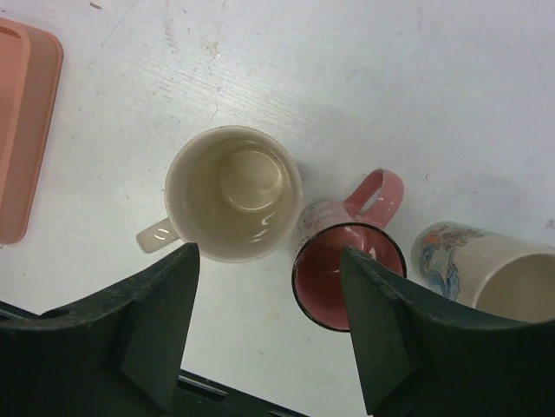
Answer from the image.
If you stood in front of the camera facing into its lens, which hand would be on the side of the handle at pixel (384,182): right or left?
Left.
If a robot asked for the leftmost of the mug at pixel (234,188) and the handle picked the mug, did it make a mistake?
No.
